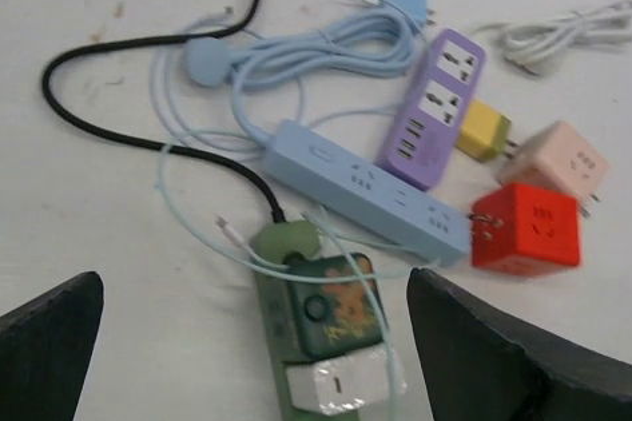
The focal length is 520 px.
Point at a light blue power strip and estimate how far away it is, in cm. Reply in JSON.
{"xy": [301, 159], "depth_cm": 37.9}
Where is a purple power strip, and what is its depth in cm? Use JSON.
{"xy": [417, 149], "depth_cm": 42.1}
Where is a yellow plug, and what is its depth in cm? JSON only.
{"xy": [483, 136], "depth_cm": 44.8}
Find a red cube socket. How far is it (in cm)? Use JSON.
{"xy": [524, 223], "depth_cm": 39.1}
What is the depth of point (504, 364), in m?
0.087
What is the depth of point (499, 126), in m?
0.456
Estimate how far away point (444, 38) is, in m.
0.467
